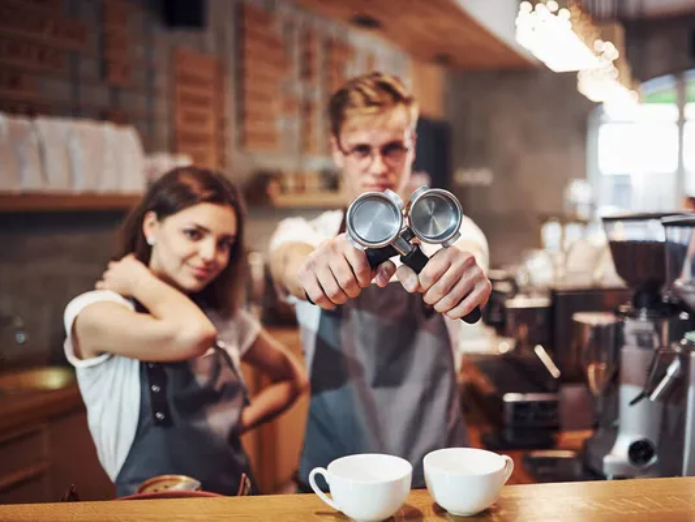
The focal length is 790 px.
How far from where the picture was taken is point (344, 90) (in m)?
1.85

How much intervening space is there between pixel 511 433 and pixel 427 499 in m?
1.09

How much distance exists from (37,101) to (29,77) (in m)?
0.10

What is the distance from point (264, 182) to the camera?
513 cm

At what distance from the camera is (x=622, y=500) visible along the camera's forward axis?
123 centimetres

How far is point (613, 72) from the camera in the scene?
4016 mm

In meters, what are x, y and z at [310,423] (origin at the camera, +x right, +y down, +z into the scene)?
(-0.09, 0.39, 1.89)

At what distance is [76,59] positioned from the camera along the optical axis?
11.8 ft

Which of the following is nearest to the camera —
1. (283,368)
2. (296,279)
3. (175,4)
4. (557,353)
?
(296,279)

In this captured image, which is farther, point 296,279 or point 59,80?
point 59,80

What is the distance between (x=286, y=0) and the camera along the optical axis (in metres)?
5.48

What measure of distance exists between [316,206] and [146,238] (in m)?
4.43

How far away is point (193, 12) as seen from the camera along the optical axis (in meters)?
4.25

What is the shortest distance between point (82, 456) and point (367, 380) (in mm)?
1358

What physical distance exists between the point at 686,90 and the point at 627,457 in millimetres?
7751

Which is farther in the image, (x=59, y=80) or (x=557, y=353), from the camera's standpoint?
(x=59, y=80)

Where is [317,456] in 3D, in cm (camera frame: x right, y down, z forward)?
(-7, 46, 186)

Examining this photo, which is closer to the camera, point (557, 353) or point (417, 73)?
point (557, 353)

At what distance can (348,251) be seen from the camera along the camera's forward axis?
1.28 metres

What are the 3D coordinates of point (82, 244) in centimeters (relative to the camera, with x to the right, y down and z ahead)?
(-122, -8, 368)

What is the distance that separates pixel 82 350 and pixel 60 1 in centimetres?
223

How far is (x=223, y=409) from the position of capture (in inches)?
73.8

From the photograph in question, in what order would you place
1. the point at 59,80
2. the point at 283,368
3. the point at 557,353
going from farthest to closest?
the point at 59,80
the point at 557,353
the point at 283,368
